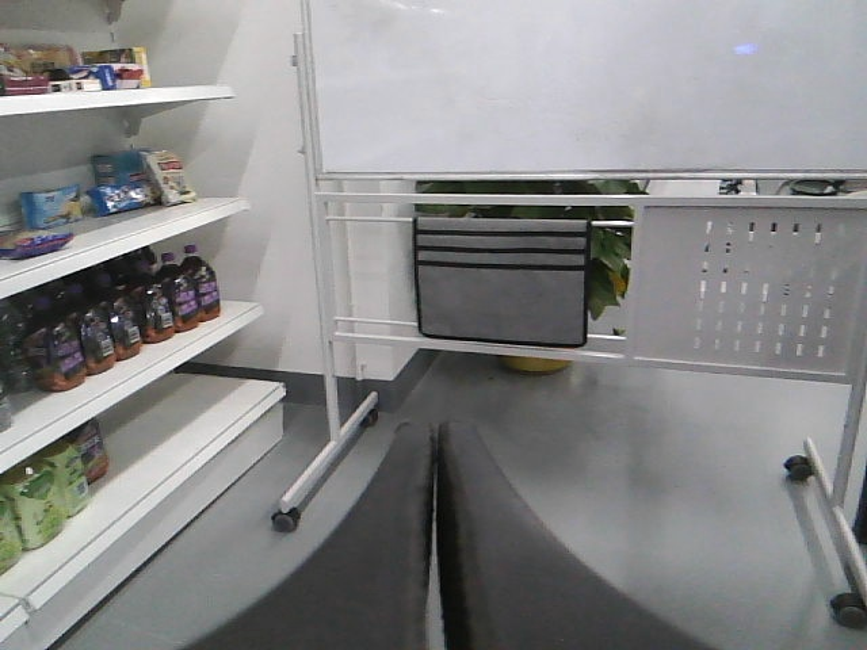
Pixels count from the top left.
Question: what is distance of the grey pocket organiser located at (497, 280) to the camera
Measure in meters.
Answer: 1.498

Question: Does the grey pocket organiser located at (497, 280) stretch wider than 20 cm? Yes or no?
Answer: yes

